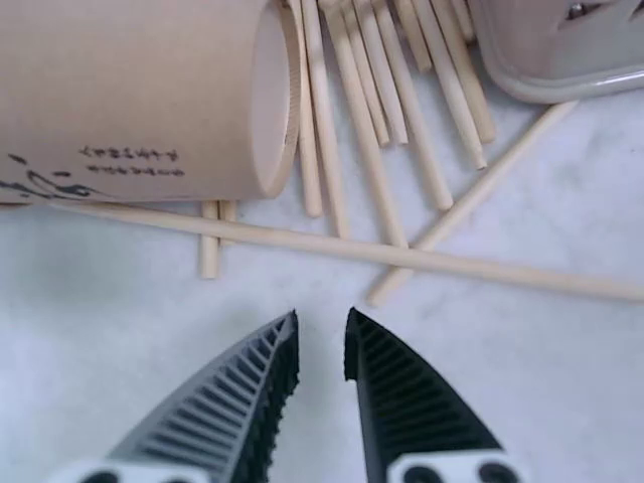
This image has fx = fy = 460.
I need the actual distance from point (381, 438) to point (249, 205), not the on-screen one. They're about 113 mm apart.
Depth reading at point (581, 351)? About 164 mm from the camera.
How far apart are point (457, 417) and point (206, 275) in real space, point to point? That's roughly 112 mm.
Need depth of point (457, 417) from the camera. I'd say 92 mm.
